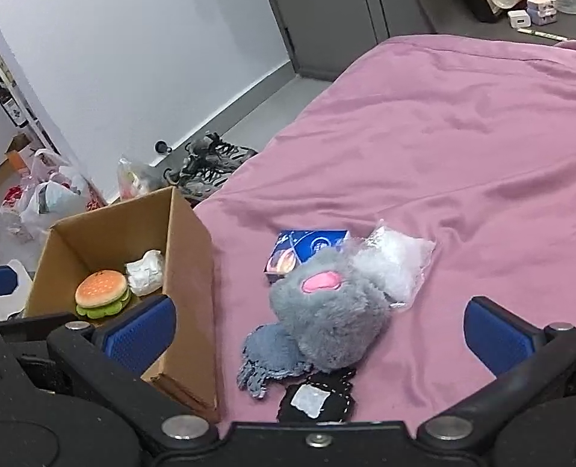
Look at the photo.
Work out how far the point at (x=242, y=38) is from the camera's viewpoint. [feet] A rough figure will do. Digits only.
5
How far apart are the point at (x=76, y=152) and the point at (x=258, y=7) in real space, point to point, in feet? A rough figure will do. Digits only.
3
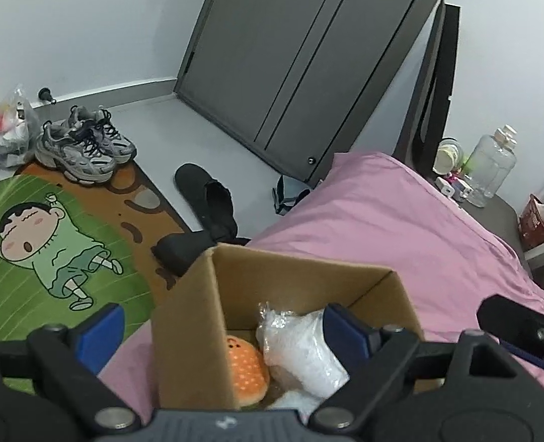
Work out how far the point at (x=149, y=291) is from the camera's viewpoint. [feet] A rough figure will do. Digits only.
3
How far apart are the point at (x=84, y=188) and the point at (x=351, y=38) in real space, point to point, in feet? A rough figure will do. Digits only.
3
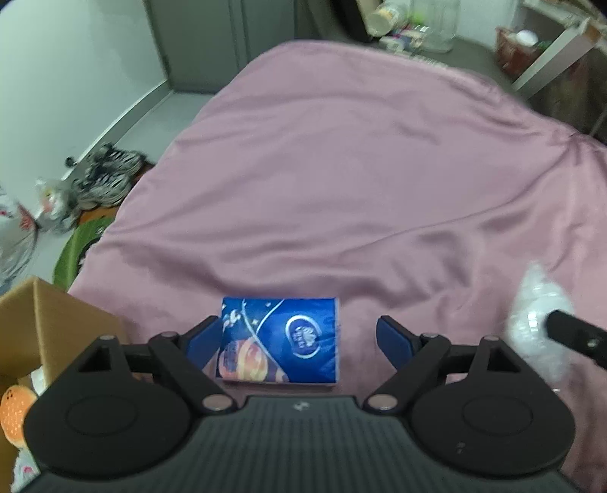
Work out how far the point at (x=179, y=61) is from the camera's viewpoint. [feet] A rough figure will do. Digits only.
3
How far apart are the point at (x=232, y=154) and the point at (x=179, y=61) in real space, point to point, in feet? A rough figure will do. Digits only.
4
